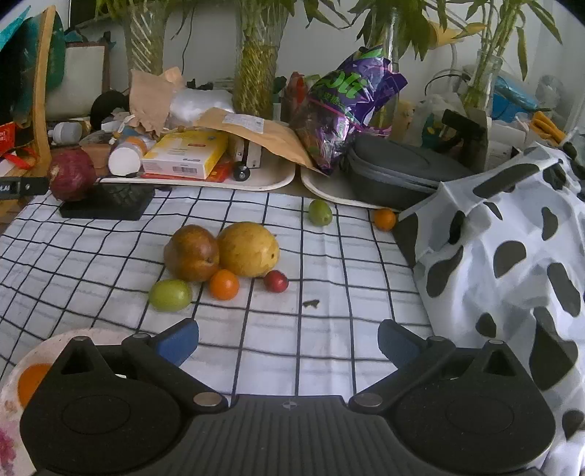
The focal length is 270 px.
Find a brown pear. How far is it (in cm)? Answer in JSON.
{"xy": [192, 253], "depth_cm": 21.2}
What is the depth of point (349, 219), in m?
0.35
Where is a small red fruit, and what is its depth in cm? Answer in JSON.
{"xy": [276, 281], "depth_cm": 24.4}
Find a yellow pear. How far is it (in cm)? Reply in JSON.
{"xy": [249, 249], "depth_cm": 23.1}
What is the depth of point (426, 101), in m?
0.44
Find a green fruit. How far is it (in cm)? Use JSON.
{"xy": [170, 295], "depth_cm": 21.2}
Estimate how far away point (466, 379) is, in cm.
5.5
